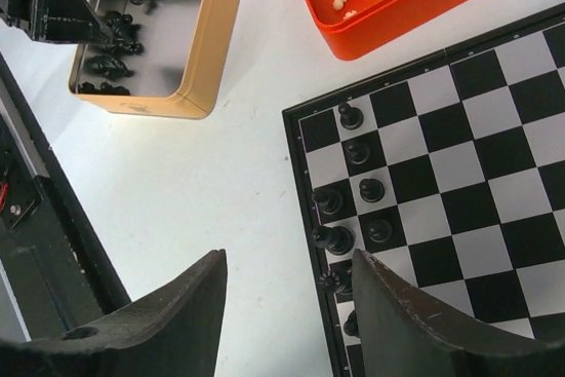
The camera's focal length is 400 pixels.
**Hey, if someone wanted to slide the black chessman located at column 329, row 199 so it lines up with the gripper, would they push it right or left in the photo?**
left

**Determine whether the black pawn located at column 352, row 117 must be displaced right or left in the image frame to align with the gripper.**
left

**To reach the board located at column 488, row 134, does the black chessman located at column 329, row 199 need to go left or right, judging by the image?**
right

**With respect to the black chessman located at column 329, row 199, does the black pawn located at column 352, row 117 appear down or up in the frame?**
up

